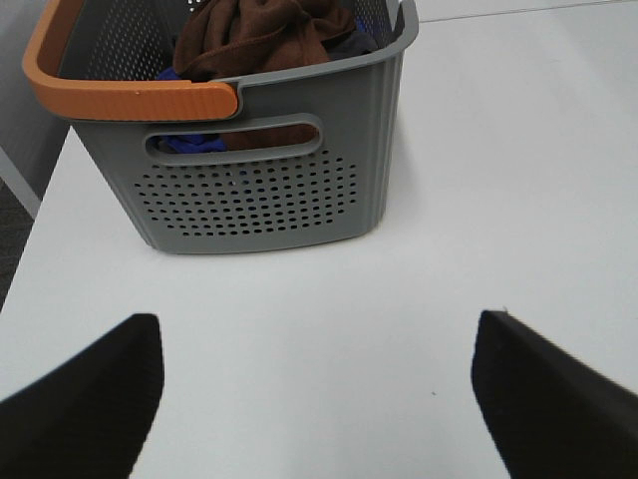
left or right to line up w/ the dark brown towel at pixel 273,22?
left

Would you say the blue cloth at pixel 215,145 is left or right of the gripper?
left

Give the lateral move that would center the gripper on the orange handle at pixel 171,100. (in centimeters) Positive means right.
-8.6

